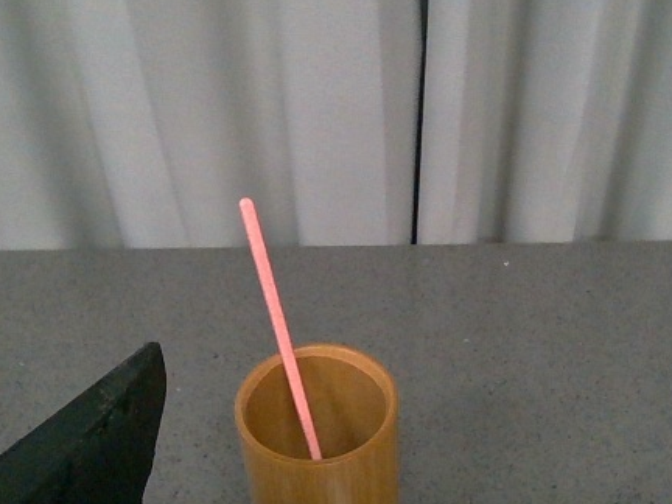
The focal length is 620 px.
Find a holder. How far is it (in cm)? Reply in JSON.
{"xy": [319, 483], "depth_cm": 27.6}
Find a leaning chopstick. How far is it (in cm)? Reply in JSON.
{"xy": [277, 322], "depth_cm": 32.5}
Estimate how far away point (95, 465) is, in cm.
7.8
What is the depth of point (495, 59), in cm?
59.6
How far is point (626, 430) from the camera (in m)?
0.44
